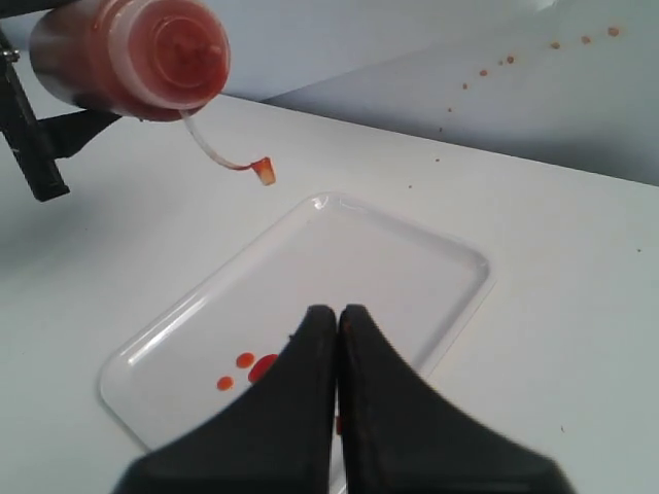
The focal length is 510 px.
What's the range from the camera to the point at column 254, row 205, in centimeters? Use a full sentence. The distance between the lens and the point at column 254, row 205 is 51.9cm.
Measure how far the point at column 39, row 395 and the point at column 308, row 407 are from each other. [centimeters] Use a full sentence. Measured point to point, the point at column 39, row 395 and the point at column 308, row 407 are 37.6cm apart.
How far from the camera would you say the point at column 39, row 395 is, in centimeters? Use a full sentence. The depth of the point at column 39, row 395 is 37.1cm.
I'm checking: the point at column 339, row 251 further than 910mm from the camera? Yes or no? No
